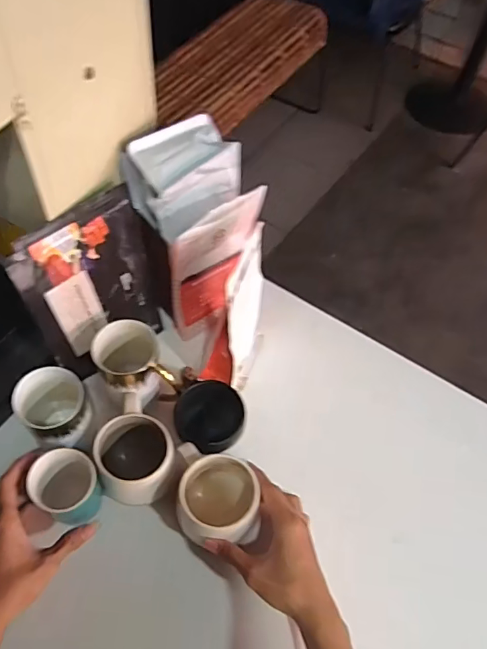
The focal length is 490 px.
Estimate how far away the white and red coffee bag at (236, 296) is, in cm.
57.1
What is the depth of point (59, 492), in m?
0.476
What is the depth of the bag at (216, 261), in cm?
58.8
